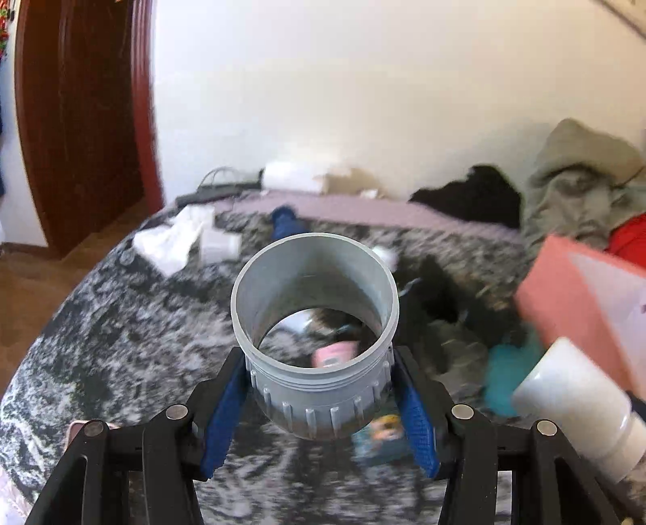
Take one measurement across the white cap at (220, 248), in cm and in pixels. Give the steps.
Real span ≈ 5.5 cm
Opposite edges: (220, 229), (220, 262)
Span in the image = 262 - 229 = 33 px
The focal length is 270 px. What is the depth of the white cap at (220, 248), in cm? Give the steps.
Depth = focal length * real span / span in the image = 270 * 5.5 / 33 = 45.0 cm
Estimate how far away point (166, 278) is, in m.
0.401
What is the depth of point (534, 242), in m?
0.431
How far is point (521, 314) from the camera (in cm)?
34.1
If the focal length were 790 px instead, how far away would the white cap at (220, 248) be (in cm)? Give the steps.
Depth = focal length * real span / span in the image = 790 * 5.5 / 33 = 131.7 cm
